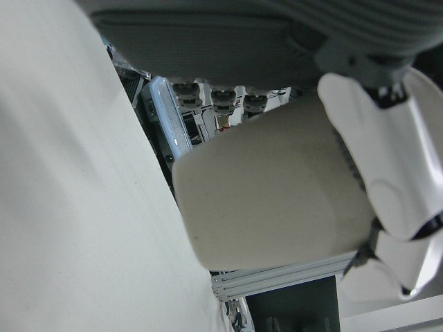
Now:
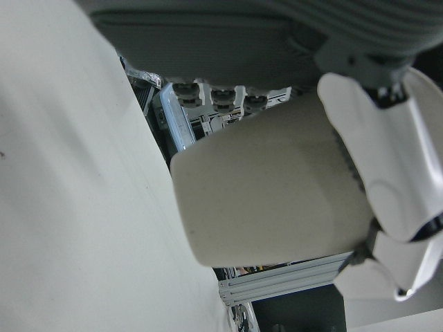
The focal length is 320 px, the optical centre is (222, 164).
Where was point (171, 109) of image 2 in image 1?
[161, 101]
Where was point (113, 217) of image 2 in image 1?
[98, 215]
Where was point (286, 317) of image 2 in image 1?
[280, 310]
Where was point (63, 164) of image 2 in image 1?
[41, 160]
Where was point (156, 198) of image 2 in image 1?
[146, 193]
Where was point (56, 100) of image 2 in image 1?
[33, 90]
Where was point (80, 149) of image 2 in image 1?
[61, 142]
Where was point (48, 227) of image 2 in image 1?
[24, 229]
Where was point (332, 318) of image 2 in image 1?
[326, 310]
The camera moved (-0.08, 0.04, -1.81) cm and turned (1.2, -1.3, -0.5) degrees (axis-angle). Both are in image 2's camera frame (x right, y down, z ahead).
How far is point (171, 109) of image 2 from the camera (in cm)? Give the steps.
Same point in image 1: (161, 101)
Lens distortion: small
With the camera's turn undone = (161, 101) rotated by (-1.2, 1.3, 0.5) degrees = (169, 108)
Parallax in x = 169 − 171 = -2 px, too small to triangulate
Depth by eye ≈ 66.9 cm
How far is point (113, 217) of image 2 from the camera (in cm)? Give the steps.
Same point in image 1: (98, 215)
Lens distortion: small
With the camera's turn undone = (98, 215) rotated by (-1.2, 1.3, 0.5) degrees = (105, 220)
Parallax in x = 105 − 113 = -8 px, too small to triangulate
Depth by eye ≈ 33.2 cm
